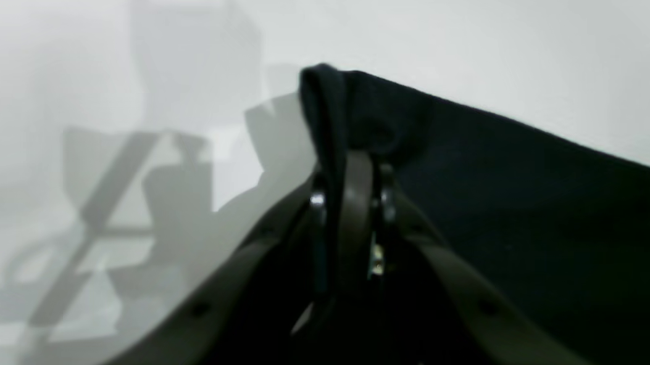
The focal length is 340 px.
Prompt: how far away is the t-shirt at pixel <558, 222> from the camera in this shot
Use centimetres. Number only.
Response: 14.7

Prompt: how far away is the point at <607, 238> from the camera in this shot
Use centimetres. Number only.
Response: 15.0

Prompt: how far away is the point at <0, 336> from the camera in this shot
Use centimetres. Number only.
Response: 13.1

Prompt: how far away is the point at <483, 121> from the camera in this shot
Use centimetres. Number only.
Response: 14.5

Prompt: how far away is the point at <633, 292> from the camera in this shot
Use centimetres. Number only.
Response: 14.9

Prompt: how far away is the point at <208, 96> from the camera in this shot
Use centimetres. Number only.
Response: 14.3

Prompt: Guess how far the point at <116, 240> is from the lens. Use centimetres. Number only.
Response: 13.7

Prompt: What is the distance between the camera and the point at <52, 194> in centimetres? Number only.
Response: 13.5

